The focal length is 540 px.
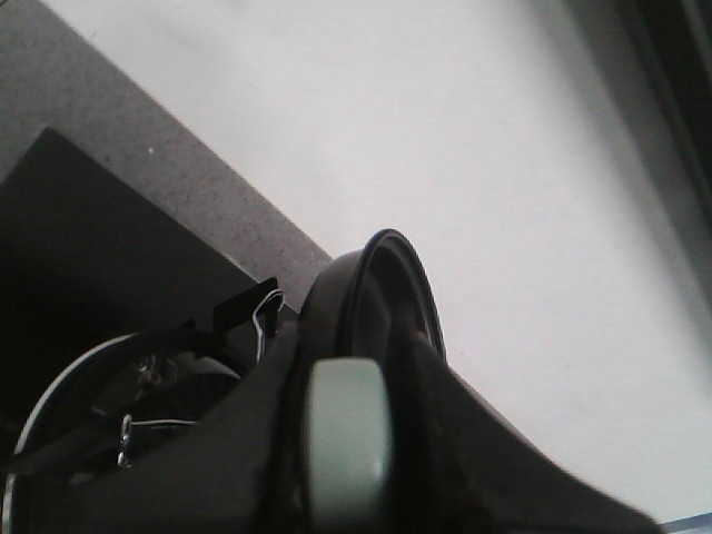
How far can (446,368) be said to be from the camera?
10.1 cm

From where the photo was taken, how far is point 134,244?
0.337 meters

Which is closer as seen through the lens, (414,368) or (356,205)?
(414,368)

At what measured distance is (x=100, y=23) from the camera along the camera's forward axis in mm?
380

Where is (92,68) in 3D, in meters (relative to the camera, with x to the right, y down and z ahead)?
(-0.184, -0.121, 0.384)

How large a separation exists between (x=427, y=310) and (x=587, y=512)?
19.0 centimetres

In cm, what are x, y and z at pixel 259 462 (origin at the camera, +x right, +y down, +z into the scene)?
(-1.2, 2.7, 6.8)

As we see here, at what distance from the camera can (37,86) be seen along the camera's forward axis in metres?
0.335

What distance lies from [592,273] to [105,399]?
1.521ft

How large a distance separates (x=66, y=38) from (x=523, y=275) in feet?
1.457

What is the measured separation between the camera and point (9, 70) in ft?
1.058

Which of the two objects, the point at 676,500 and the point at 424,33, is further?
the point at 676,500

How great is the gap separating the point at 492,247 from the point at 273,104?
24.9 centimetres

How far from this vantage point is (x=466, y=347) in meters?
0.643

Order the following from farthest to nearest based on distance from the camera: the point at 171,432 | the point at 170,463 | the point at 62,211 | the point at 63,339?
the point at 62,211 → the point at 63,339 → the point at 171,432 → the point at 170,463

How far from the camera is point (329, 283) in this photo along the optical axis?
0.543ft

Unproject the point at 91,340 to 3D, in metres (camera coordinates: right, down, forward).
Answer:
(-0.137, 0.051, 0.283)

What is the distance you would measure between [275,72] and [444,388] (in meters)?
0.353

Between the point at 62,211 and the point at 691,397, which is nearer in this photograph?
the point at 62,211

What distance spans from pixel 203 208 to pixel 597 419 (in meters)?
0.628

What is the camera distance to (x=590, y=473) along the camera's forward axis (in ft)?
2.875

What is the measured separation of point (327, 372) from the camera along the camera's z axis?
0.314 feet

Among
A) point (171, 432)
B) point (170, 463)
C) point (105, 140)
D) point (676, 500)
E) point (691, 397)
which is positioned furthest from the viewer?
point (676, 500)
